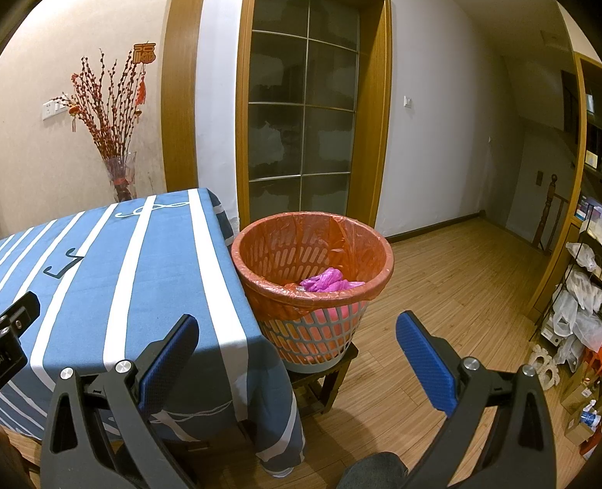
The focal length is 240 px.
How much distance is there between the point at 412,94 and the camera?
141.5 centimetres

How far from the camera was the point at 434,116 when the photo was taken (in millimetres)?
1620

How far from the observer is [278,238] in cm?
51.7

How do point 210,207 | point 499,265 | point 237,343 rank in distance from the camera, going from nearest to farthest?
point 237,343
point 210,207
point 499,265

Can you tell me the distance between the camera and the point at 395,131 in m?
1.505

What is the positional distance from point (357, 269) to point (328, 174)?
1.369m

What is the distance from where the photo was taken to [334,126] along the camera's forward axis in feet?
5.160

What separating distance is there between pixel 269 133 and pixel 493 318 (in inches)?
75.81

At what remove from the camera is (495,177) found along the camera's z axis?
278.6 centimetres

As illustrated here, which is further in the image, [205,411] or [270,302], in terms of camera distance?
[270,302]

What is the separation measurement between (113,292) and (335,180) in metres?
1.730

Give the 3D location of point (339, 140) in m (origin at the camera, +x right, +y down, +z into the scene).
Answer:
(0.290, -0.775, 1.645)

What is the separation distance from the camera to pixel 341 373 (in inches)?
22.67

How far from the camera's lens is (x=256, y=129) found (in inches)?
52.75

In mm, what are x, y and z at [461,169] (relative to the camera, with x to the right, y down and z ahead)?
(1817, -855, 2160)

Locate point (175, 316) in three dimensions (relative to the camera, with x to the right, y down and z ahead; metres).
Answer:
(-0.138, 0.079, 0.228)

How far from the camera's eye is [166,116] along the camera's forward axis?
0.829 meters

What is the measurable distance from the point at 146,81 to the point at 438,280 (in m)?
2.136

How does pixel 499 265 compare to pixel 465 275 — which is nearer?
pixel 465 275

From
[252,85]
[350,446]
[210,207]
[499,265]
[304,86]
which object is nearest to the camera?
[210,207]

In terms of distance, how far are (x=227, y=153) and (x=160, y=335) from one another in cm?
103.7

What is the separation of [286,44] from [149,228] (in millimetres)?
1449
